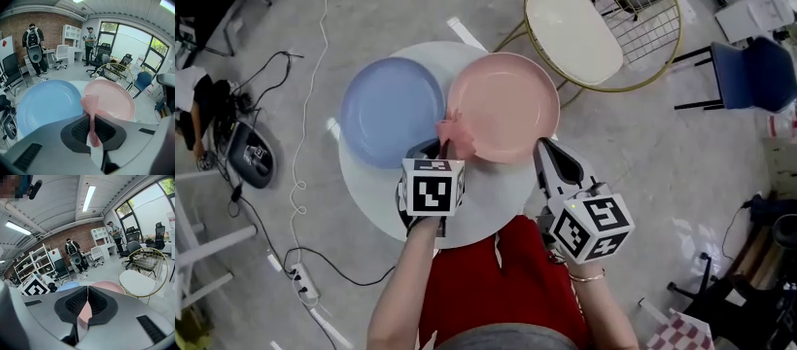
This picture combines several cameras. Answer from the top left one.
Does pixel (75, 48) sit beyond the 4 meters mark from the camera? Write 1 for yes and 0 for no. 0
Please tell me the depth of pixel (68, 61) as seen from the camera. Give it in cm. 227.6 centimeters
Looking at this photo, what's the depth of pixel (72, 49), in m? 2.077 meters
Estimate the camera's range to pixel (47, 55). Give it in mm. 1543 millimeters
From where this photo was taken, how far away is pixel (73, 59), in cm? 243.9 centimeters
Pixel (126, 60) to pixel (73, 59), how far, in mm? 2460 millimeters
